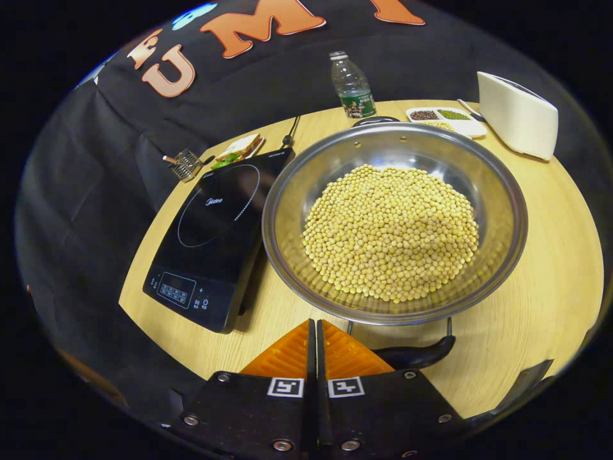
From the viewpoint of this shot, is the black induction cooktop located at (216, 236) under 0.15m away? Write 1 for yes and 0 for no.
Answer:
0
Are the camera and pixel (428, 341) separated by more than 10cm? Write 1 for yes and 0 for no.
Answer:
1
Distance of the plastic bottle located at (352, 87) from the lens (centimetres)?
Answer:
roughly 25.1cm
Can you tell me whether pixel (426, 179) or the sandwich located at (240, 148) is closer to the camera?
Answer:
pixel (426, 179)
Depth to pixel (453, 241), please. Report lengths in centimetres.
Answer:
roughly 16.5cm
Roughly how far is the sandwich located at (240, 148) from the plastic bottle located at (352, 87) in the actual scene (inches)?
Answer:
roughly 12.1in
